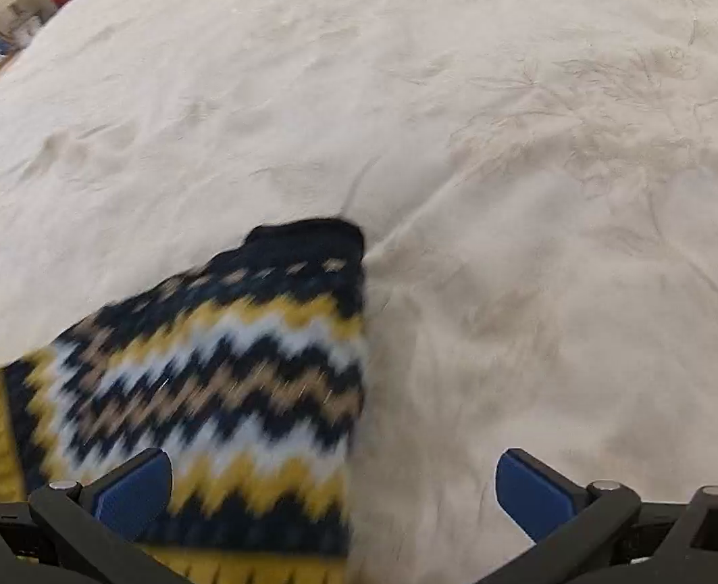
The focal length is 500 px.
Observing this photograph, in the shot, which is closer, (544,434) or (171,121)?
(544,434)

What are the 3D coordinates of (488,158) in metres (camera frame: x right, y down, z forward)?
(0.076, -0.079, 0.283)

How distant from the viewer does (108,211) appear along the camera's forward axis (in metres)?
0.362

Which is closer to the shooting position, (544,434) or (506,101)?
(544,434)

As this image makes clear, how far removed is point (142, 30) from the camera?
594 millimetres

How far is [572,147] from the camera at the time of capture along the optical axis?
27.4cm

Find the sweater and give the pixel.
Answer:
(221, 382)

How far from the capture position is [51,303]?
319mm

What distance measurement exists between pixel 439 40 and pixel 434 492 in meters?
0.349

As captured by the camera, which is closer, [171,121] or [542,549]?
[542,549]

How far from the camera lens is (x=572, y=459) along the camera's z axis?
0.175m

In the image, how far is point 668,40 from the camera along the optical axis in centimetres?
31.4

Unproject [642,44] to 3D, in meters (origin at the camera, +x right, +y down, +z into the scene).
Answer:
(0.225, -0.202, 0.318)

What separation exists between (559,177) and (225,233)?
201mm

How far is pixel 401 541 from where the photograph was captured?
173mm

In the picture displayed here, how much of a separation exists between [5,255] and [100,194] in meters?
0.115

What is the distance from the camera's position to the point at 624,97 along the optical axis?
0.948 feet

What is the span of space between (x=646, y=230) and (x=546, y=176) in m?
0.065
